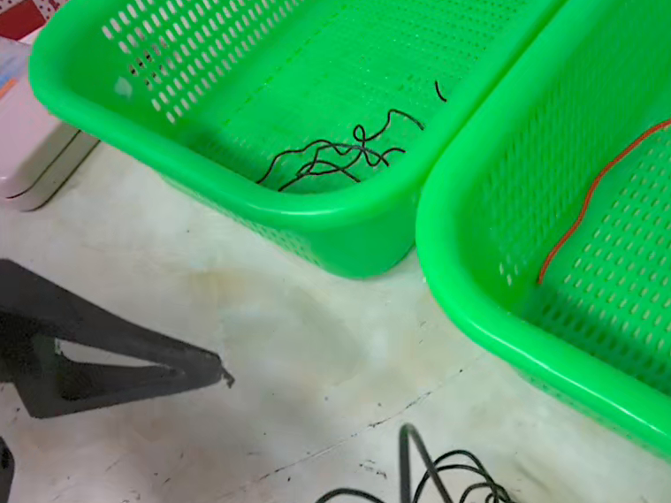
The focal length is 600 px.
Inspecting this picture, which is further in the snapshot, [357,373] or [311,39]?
[311,39]

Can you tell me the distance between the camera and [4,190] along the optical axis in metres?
0.450

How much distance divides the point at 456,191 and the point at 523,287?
9.2cm

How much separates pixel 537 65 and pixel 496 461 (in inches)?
7.07

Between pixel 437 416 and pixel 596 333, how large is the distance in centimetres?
9.4

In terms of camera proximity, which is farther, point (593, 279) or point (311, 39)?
point (311, 39)

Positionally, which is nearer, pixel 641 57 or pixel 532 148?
pixel 532 148

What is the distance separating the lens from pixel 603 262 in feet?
1.048

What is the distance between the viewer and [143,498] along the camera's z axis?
12.25 inches

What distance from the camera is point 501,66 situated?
0.291m

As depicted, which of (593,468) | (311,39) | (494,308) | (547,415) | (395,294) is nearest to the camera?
(494,308)

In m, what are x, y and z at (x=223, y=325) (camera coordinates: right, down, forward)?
(-0.063, 0.043, 0.365)

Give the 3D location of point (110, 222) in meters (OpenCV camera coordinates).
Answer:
(-0.148, -0.015, 0.442)

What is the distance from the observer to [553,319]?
307mm

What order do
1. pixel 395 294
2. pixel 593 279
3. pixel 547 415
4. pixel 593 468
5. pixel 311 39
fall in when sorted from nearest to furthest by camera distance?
pixel 593 468 → pixel 547 415 → pixel 593 279 → pixel 395 294 → pixel 311 39

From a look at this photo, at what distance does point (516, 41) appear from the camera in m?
0.297

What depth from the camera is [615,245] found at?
324 millimetres

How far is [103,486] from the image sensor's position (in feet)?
1.055

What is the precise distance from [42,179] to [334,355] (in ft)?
0.838

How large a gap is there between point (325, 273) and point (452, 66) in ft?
0.604

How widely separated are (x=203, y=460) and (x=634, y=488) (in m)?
0.217

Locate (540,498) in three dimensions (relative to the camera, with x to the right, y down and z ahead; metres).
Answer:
(0.097, 0.109, 0.258)

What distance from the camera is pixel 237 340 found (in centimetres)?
35.6
